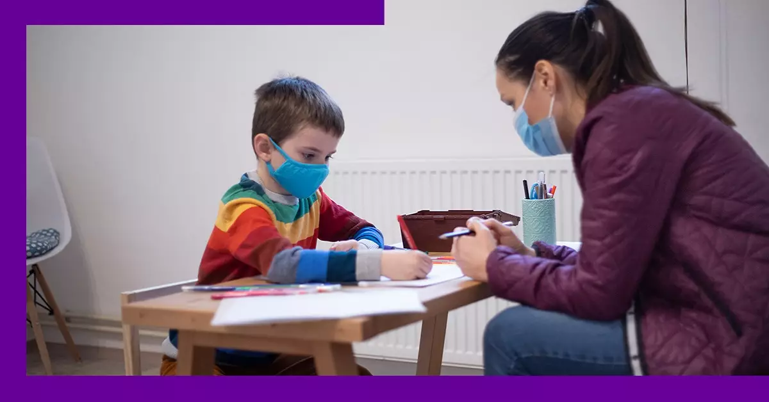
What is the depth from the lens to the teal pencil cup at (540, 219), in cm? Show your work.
Opposite edges: (530, 199), (530, 246)
True size across the view ≈ 9.2 cm
Apparent size = 246 - 199 = 47 px
Focal length ≈ 690 px
Depth = focal length · true size / apparent size = 690 · 9.2 / 47 = 135.1 cm
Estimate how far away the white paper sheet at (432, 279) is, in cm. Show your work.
Opposite edges: (360, 286), (455, 263)
True size across the view ≈ 13.9 cm
Apparent size = √((455 - 360)² + (286 - 263)²) = 98 px
Depth = focal length · true size / apparent size = 690 · 13.9 / 98 = 97.9 cm
